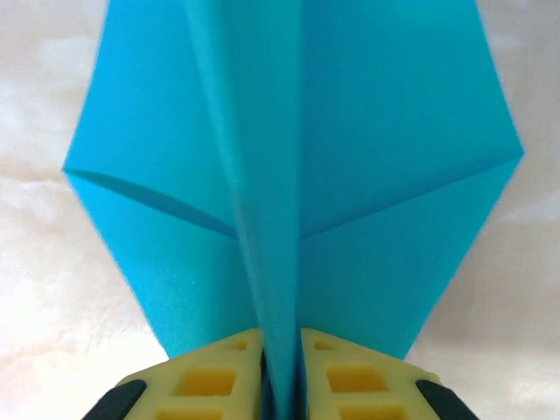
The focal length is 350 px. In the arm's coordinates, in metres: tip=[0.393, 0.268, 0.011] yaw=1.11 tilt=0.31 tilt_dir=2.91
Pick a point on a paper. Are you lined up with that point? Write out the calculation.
Paper: at (284, 166)
Spot straight below the gripper: (282, 343)
Offset right in the picture ≈ 0.001 m
Offset up in the picture ≈ 0.047 m
Picture right, in the arm's axes = (cos(yaw), sin(yaw)) = (cos(1.11), sin(1.11)) = (0.445, 0.896)
Picture up, in the arm's axes = (-sin(yaw), cos(yaw)) = (-0.896, 0.445)
Move = offset right × picture right + offset up × picture up = 0.001 × (0.445, 0.896) + 0.047 × (-0.896, 0.445) = (-0.042, 0.022) m
Goal = tip + move = (0.393, 0.268) + (-0.042, 0.022) = (0.351, 0.290) m
Length of the move = √((-0.042)² + 0.022²) = 0.047 m
Lined up (within 0.02 m)? 0.047 ≥ 0.02, so no
